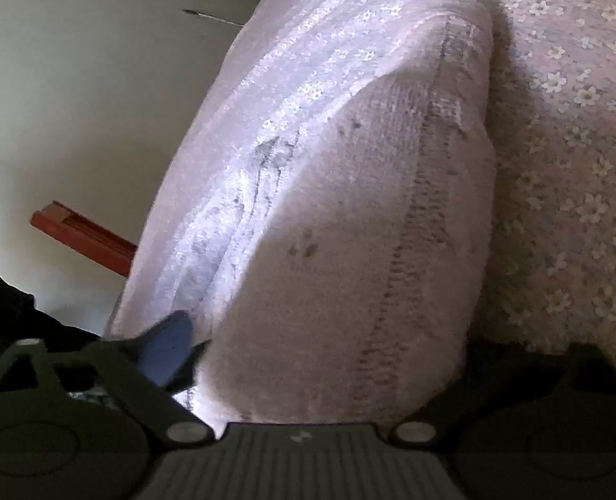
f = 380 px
**What's the distance to the spot at (33, 52) from the camera position?**
approx. 1.50 metres

**Work out how much farther the spot at (198, 51) lies from the camera than the spot at (148, 226) does.**
approx. 1.36 metres

**From the camera's point of view, is the spot at (178, 222) more than 0.3 metres away?**
yes

**Now determine: the spot at (275, 90) or the spot at (144, 121), which is farther from the camera?**
the spot at (144, 121)

**What's the distance from my viewpoint to the spot at (41, 28)?**
approx. 1.53 metres

